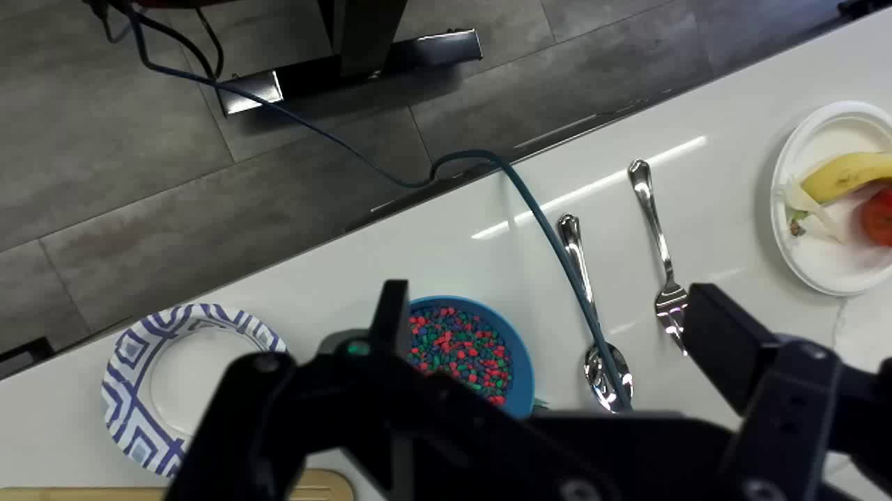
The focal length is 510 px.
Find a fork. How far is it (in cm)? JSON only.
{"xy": [658, 243], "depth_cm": 55.3}
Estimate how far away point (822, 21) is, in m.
1.621
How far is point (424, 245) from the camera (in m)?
0.498
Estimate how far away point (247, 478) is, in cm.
7.9
